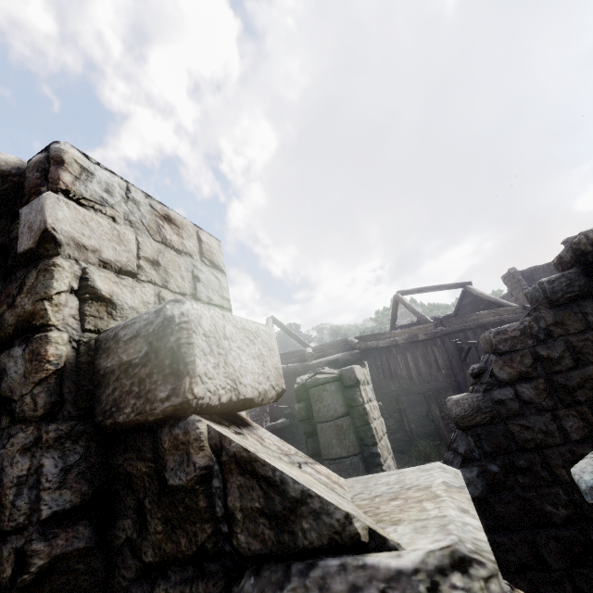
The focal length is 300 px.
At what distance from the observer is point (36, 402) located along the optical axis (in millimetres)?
1048

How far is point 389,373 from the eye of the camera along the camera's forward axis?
49.2 feet

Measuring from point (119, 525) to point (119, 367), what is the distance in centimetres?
56

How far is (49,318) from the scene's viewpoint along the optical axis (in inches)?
45.9

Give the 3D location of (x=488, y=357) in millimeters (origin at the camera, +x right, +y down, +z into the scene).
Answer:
(3366, 1063, 5191)

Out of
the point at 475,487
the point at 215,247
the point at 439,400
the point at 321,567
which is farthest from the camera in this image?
the point at 439,400

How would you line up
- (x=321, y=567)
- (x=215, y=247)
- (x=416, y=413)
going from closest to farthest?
(x=321, y=567) → (x=215, y=247) → (x=416, y=413)

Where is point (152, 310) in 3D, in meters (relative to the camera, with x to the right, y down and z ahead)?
(-0.58, 0.06, 1.20)

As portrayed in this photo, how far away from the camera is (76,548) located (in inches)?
38.8

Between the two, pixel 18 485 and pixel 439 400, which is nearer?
pixel 18 485

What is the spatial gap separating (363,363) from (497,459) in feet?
27.8

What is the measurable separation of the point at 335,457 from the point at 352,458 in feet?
0.91

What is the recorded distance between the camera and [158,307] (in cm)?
120

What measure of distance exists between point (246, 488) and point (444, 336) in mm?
16607

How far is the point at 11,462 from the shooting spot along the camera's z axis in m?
1.01

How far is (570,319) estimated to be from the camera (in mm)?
4641

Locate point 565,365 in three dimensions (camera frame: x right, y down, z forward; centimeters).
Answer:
(411, 105, 452)

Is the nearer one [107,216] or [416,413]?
[107,216]

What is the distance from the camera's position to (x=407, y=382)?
14.8 meters

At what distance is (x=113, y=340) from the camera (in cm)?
123

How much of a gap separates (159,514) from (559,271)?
725cm

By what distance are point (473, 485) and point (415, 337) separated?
1144cm

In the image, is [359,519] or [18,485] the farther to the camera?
[18,485]
